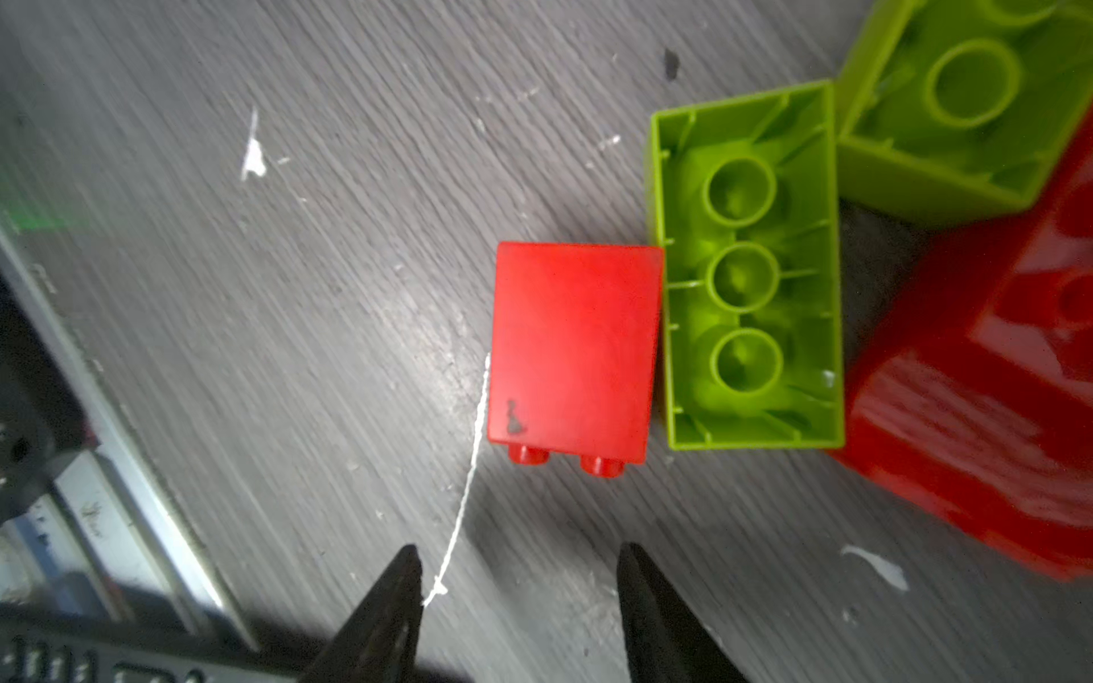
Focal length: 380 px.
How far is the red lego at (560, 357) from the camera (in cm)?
7.3
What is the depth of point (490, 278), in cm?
10.7
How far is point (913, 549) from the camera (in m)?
0.09
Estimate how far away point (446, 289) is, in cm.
11.0
